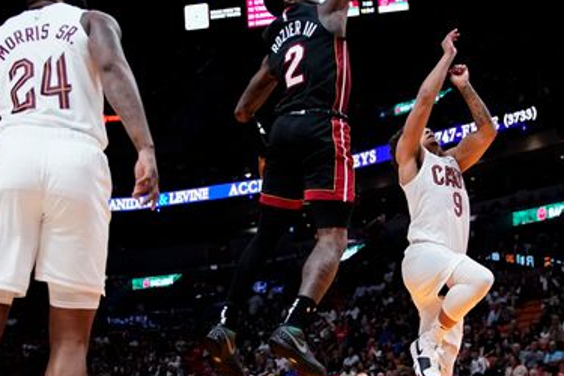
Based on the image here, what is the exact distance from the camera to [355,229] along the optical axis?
103 feet

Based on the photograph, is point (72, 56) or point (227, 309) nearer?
point (72, 56)

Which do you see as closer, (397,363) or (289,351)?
(289,351)

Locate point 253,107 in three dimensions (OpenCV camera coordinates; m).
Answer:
(-0.16, -0.45, 6.15)

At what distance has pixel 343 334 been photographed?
1013 inches

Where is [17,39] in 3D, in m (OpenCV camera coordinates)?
(-1.00, -0.56, 4.11)

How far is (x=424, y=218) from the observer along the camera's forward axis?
6.97 m

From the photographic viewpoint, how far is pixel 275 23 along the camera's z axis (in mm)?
6080

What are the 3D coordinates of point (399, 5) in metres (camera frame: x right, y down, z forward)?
(2.50, -3.89, 23.40)

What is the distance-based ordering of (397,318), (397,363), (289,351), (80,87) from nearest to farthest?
1. (80,87)
2. (289,351)
3. (397,363)
4. (397,318)

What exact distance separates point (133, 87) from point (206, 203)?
97.3 feet

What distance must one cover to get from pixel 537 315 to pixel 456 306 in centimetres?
1766

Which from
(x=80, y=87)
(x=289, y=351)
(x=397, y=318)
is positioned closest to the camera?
(x=80, y=87)

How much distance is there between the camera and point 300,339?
521 cm

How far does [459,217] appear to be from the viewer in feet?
23.0

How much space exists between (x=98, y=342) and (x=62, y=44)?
95.2ft

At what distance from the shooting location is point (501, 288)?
82.6 ft

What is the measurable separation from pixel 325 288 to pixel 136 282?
3062 centimetres

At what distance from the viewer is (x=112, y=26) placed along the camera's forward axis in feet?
13.5

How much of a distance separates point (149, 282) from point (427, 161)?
29.0m

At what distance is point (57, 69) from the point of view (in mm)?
4020

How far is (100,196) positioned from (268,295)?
27393mm
